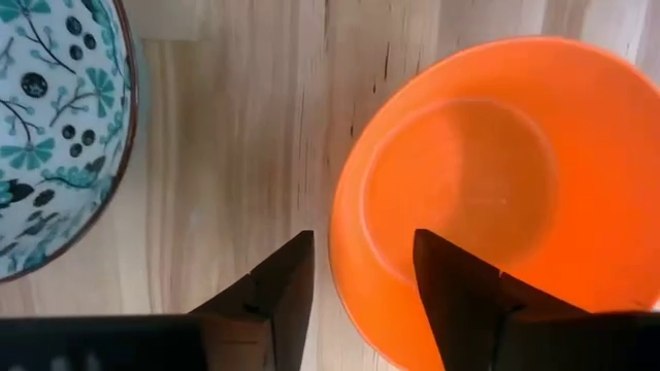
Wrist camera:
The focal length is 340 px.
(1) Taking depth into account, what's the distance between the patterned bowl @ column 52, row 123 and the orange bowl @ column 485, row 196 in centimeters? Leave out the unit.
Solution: 17.1
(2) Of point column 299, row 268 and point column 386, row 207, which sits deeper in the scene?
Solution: point column 386, row 207
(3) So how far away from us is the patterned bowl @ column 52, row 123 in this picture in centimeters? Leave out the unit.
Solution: 12.2
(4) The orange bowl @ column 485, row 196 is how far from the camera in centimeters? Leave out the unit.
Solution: 14.0
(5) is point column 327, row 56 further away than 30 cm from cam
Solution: No
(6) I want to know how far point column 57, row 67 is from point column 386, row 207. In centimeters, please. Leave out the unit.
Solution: 13.3
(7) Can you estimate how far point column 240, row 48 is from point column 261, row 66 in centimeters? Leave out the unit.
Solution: 1.0
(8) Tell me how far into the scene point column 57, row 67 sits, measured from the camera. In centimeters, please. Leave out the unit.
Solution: 11.9
